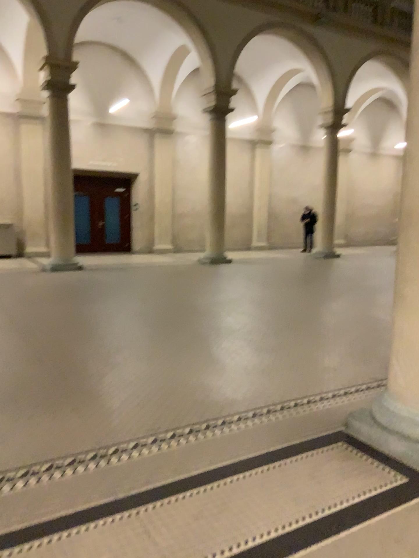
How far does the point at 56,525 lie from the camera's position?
2037mm

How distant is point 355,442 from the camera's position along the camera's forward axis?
2.83 meters

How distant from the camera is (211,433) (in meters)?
2.91

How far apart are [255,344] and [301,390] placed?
1.16 m

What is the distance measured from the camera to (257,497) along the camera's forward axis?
2.26 m

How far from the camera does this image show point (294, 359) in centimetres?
431

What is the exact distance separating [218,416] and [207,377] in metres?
0.73

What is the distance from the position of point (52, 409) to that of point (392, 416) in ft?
7.30

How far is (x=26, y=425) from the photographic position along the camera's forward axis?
2967mm

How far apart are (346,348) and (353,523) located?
2625 mm

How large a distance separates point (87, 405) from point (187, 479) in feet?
3.83

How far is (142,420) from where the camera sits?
10.1 feet

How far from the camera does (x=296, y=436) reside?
2898 millimetres

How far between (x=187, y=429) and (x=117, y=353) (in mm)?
1644

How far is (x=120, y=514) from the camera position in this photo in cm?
212

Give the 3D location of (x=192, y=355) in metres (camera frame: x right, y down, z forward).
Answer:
(-0.16, 0.78, 4.41)

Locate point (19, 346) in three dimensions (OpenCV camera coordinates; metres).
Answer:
(-1.82, 0.71, 4.48)

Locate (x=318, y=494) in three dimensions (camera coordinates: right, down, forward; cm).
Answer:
(54, 110, 229)
